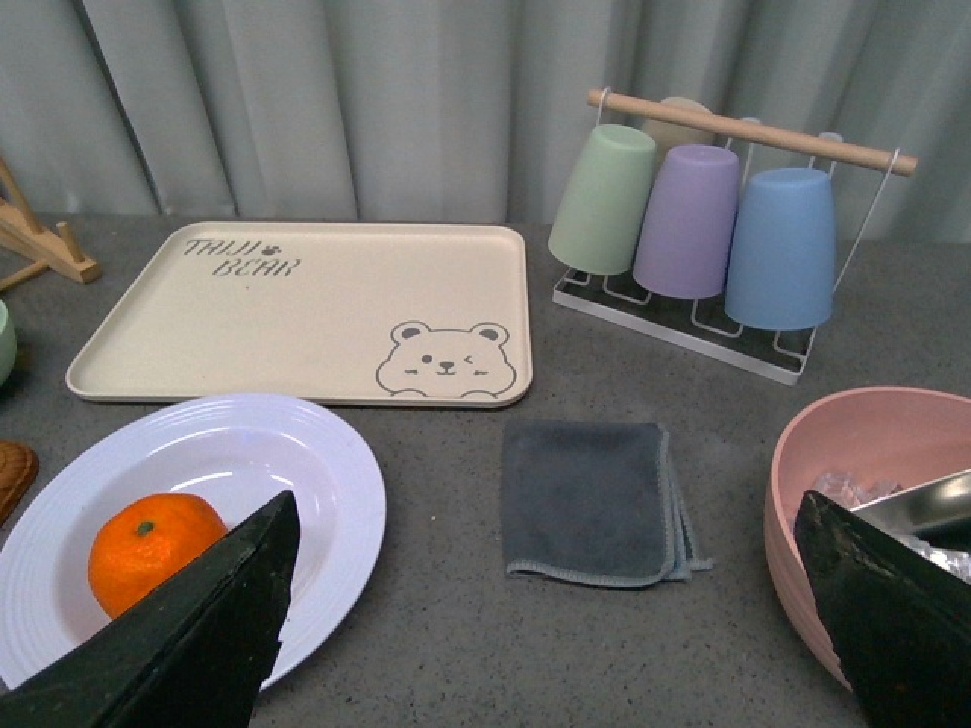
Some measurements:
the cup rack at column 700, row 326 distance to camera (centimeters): 55
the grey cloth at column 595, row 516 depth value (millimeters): 395
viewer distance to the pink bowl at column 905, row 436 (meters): 0.37
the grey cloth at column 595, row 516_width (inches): 5
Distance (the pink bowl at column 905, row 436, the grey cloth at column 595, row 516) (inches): 8
